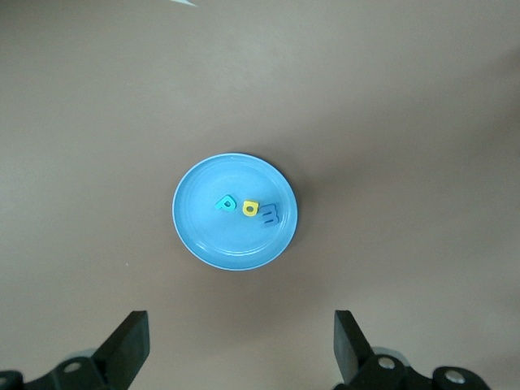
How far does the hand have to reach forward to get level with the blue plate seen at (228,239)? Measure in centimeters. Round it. 36 cm
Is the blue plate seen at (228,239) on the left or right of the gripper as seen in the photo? Left
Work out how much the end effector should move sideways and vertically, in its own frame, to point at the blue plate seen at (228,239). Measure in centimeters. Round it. 5 cm to the left and 4 cm down
